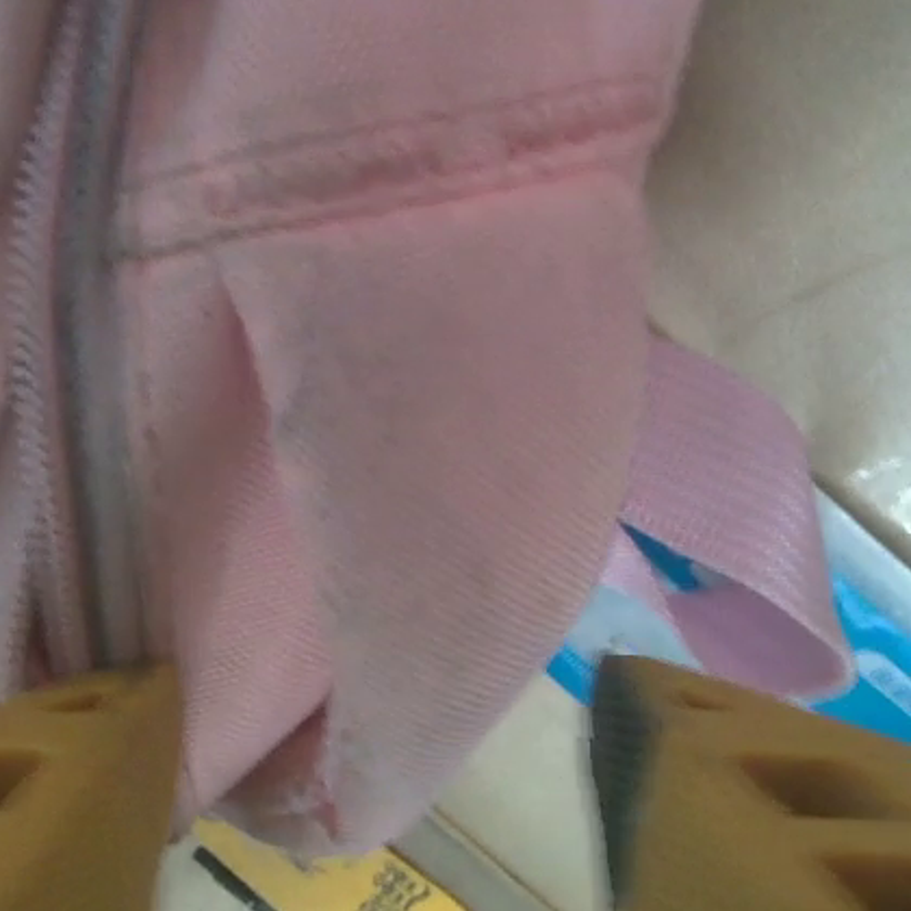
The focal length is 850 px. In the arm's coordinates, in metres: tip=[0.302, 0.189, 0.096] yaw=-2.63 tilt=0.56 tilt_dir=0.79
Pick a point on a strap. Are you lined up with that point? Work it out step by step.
Strap: at (727, 528)
Where the gripper would land: (403, 714)
Offset right in the picture ≈ 0.023 m
Offset up in the picture ≈ -0.010 m, after correcting for the viewing angle (in raw pixels, the point is above the landing spot)
Picture right, in the arm's axes = (cos(yaw), sin(yaw)) = (cos(-2.63), sin(-2.63)) = (-0.872, -0.490)
Picture up, in the arm's axes = (-sin(yaw), cos(yaw)) = (0.490, -0.872)
Move = offset right × picture right + offset up × picture up = 0.023 × (-0.872, -0.490) + (-0.010) × (0.490, -0.872) = (-0.025, -0.003) m
New position = tip + move = (0.302, 0.189) + (-0.025, -0.003) = (0.277, 0.186) m
Distance to move = √((-0.025)² + (-0.003)²) = 0.025 m
Lined up (within 0.02 m)? 0.025 ≥ 0.02, so no
